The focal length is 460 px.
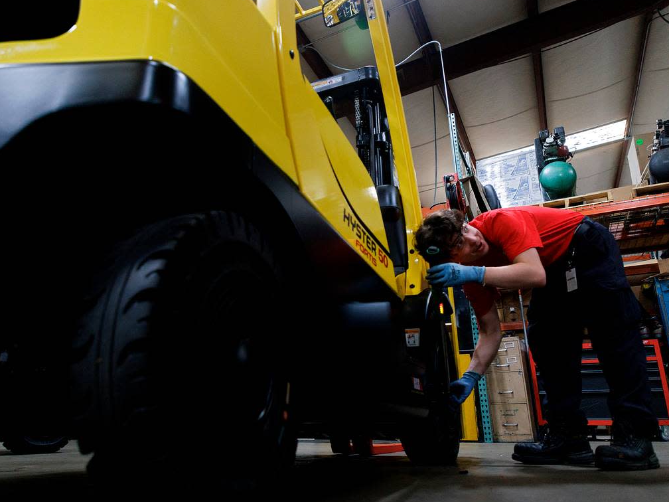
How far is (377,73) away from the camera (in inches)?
94.0

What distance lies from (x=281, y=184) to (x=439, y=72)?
20.6 feet

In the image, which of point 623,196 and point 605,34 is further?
point 605,34

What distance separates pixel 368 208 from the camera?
5.44 feet

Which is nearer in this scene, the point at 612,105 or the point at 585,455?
the point at 585,455

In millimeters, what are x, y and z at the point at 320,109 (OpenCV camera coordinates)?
(-43, -417, 1362)

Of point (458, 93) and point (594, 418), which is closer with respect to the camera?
point (594, 418)

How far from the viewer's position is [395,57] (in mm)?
6876

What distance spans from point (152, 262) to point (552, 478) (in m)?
1.71

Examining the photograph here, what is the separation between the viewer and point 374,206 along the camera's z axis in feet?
5.80

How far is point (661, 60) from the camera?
23.5ft

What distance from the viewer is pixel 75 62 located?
67 centimetres

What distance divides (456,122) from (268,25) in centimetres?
757

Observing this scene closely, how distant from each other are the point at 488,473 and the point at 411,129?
685 centimetres

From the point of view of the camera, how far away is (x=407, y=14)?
5.89m

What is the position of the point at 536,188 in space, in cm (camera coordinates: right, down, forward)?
(260, -80, 600)

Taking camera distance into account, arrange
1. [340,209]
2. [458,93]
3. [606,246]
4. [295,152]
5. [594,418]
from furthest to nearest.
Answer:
[458,93]
[594,418]
[606,246]
[340,209]
[295,152]

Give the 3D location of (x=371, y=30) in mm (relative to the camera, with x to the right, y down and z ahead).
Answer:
(181, -1085, 2280)

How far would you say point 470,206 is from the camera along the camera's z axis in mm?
4041

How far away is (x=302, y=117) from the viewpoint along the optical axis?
1.18 m

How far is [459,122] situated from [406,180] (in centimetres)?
637

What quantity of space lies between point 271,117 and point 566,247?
1.80m

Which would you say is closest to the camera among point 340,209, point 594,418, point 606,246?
point 340,209
